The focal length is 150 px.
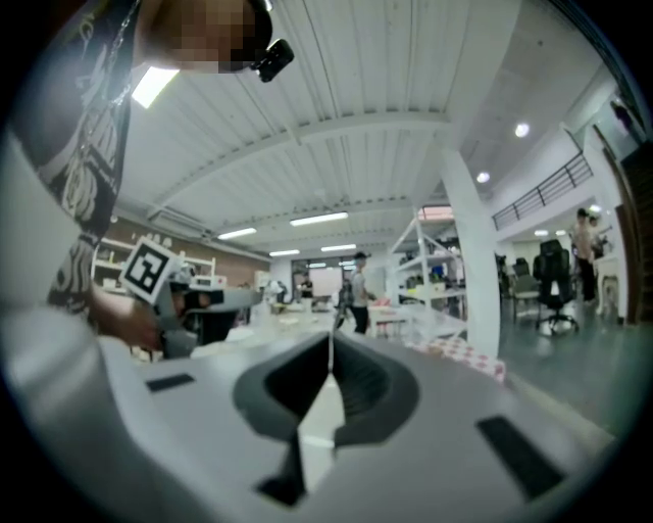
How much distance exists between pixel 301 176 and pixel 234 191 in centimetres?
133.1

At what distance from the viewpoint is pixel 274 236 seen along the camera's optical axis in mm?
4993

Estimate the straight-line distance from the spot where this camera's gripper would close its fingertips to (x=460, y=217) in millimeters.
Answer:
1863

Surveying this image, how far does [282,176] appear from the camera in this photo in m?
2.215

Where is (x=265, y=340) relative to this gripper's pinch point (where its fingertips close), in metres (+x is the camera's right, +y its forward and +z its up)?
(-1.454, 2.834, -1.796)

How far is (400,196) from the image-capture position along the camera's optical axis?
292.5 cm

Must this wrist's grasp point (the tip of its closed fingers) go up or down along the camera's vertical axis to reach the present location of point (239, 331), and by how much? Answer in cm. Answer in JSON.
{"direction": "down", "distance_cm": 83.6}

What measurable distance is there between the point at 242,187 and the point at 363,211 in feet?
7.845

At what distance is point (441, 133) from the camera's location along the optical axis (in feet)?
4.199

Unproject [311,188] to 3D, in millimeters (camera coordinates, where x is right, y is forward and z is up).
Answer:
(-378, 2612, 1220)

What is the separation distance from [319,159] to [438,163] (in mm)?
1574

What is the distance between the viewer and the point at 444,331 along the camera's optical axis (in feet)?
4.430

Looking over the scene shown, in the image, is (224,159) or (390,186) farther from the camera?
(390,186)

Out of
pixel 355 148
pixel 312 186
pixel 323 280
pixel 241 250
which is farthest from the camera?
pixel 323 280

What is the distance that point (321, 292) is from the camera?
5825 mm

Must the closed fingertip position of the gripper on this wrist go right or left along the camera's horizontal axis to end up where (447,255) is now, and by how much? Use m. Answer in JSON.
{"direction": "right", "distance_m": 1.256}

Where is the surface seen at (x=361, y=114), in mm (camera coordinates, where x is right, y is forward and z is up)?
(304, 1254, 1481)

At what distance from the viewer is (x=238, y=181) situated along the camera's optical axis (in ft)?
7.116

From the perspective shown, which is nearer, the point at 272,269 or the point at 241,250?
the point at 241,250

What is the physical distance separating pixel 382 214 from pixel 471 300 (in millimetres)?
3016

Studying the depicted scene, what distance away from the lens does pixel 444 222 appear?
1612 millimetres

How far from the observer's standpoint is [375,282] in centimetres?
603.0

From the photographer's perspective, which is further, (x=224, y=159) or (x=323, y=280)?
(x=323, y=280)

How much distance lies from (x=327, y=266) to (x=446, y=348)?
17.043 ft

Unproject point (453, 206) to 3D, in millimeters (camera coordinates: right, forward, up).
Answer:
(1345, 1402, 548)

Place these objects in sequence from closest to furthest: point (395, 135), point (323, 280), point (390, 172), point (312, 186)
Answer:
point (395, 135) → point (390, 172) → point (312, 186) → point (323, 280)

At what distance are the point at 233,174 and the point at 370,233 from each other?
166.54 inches
